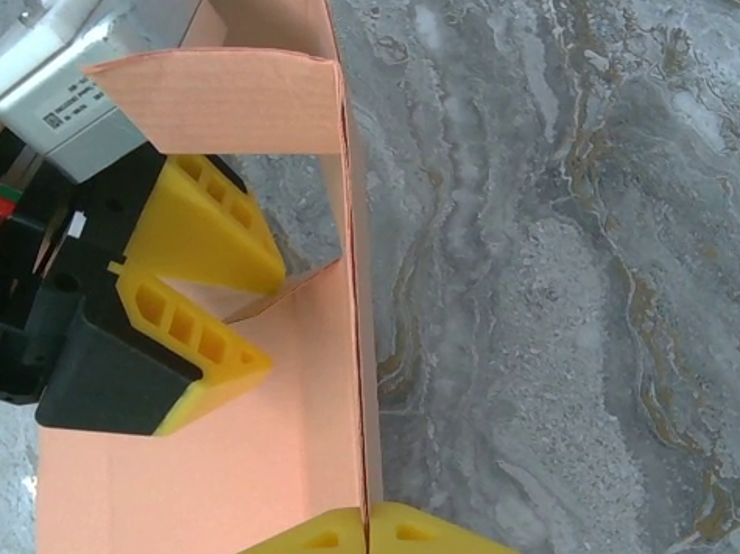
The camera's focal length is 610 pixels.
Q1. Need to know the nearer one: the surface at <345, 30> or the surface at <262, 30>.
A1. the surface at <262, 30>

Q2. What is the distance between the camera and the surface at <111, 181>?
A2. 18.0 cm

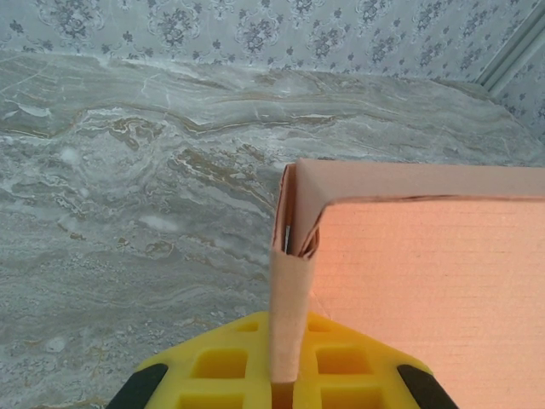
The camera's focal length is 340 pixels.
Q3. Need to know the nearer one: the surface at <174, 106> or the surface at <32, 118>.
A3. the surface at <32, 118>

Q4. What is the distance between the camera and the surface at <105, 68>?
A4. 39.7 cm

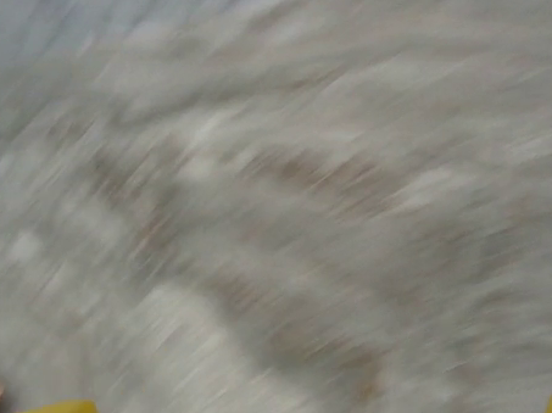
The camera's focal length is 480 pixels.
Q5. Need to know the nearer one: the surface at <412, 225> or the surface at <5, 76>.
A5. the surface at <412, 225>

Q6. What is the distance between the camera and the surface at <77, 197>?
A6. 40.3 cm

